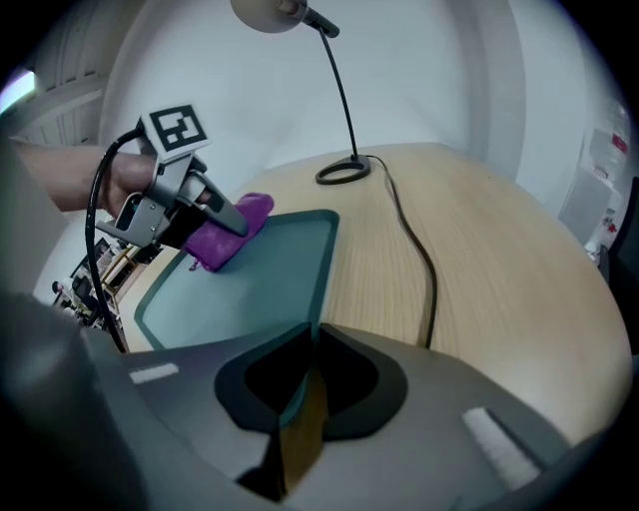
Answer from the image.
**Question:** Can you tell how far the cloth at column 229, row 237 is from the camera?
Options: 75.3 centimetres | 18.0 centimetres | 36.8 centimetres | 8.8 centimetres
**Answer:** 18.0 centimetres

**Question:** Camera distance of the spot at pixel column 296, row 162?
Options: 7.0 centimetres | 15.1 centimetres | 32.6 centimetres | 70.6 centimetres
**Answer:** 70.6 centimetres

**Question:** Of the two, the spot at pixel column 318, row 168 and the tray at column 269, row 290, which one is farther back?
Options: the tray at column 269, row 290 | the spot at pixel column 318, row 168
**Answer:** the spot at pixel column 318, row 168

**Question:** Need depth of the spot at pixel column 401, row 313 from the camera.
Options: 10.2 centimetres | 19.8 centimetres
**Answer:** 10.2 centimetres

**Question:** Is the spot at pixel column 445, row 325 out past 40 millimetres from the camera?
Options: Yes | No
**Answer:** Yes

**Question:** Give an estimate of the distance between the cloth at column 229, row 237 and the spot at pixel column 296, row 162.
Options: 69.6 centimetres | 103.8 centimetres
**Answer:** 69.6 centimetres

